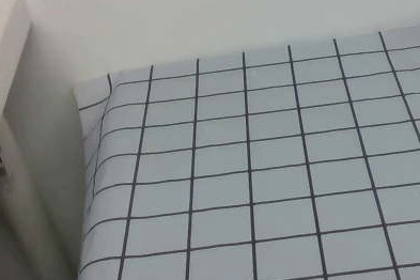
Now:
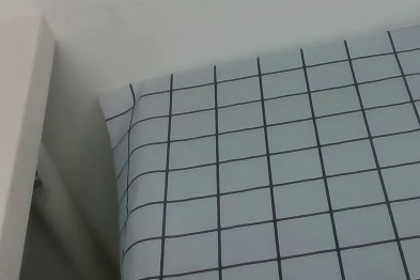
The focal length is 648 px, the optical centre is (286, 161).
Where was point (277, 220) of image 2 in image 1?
[254, 204]
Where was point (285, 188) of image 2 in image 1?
[265, 173]
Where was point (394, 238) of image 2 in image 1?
[380, 224]
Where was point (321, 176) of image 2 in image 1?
[303, 163]
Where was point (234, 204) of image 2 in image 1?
[209, 187]
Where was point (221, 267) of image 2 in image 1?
[190, 249]
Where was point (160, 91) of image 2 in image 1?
[139, 80]
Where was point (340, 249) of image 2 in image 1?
[321, 233]
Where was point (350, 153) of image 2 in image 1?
[335, 141]
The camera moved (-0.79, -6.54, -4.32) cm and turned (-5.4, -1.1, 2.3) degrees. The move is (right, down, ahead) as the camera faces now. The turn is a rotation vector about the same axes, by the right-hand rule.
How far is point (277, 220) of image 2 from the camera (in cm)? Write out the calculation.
Match in image 1: (254, 204)
Lens distortion: small
Corrected for the turn = (254, 204) rotated by (5.4, 1.1, -2.3) degrees = (267, 144)
Parallax in y = 144 − 220 = -76 px
Pixels from centre = 144 − 161 = -17 px
Depth = (focal length × move down − pixels from centre × move ahead) ÷ parallax = (648 × (-6.54) − (-17) × (-4.32)) ÷ (-76) = (-4237.92 − 73.44) ÷ (-76) = -4311.36 ÷ (-76) = 56.7 cm
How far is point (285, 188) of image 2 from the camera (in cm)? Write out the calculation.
Match in image 1: (265, 173)
Lens distortion: small
Corrected for the turn = (265, 173) rotated by (5.4, 1.1, -2.3) degrees = (277, 112)
Parallax in y = 112 − 188 = -76 px
Pixels from centre = 112 − 161 = -49 px
Depth = (focal length × move down − pixels from centre × move ahead) ÷ parallax = (648 × (-6.54) − (-49) × (-4.32)) ÷ (-76) = (-4237.92 − 211.68) ÷ (-76) = -4449.6 ÷ (-76) = 58.5 cm
